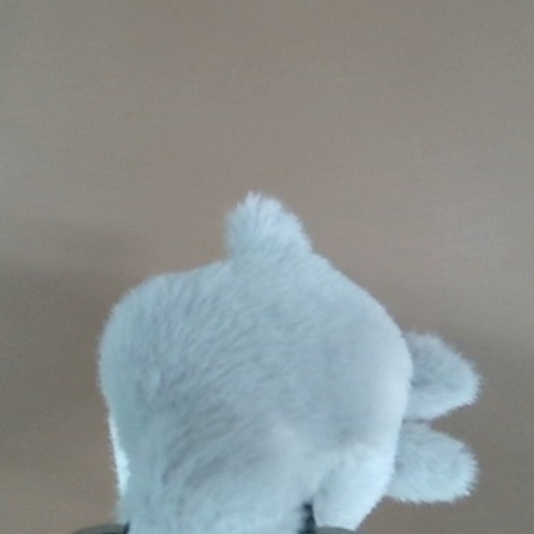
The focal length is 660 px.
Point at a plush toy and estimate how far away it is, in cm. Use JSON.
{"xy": [267, 392], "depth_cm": 13.0}
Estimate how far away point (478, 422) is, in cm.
33.0
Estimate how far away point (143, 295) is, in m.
0.14
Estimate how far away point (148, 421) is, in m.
0.13
